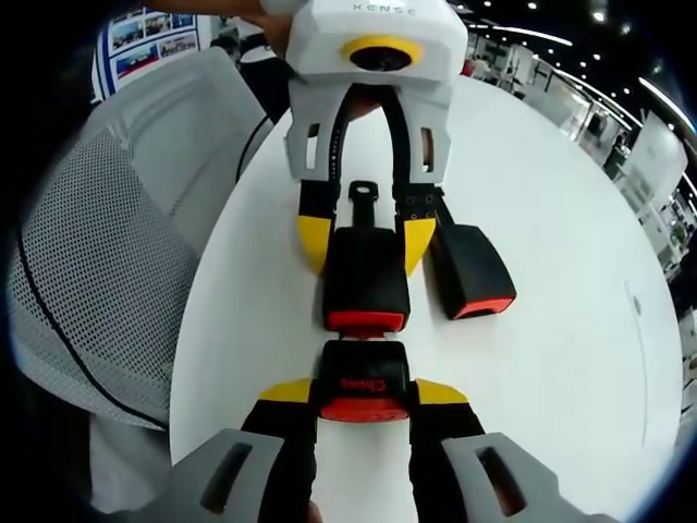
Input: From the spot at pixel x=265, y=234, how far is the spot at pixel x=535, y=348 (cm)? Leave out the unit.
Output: 26.0
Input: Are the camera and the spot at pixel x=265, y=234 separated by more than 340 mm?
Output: no
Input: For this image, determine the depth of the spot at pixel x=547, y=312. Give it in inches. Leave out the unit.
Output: 6.4
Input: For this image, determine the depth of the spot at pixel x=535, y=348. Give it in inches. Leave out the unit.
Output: 5.7
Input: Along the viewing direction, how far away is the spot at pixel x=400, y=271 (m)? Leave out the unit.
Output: 0.148
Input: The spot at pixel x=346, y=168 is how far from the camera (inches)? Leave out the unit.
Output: 9.9
